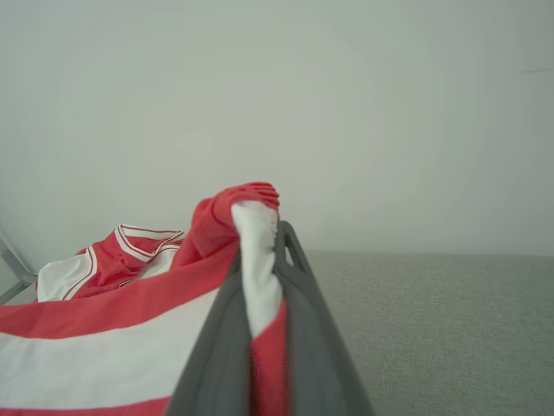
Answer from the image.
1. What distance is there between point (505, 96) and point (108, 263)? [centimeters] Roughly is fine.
Close to 71 cm.
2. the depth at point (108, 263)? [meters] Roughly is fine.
It's roughly 0.49 m from the lens.
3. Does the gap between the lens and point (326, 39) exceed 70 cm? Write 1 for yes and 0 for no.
0
